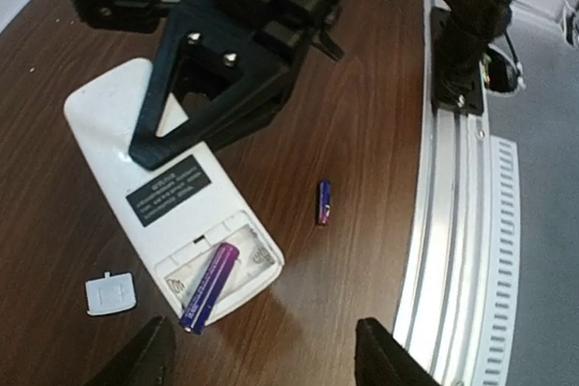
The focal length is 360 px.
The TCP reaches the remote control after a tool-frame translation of 4.2cm to the left, 0.4cm up and 7.2cm forward.
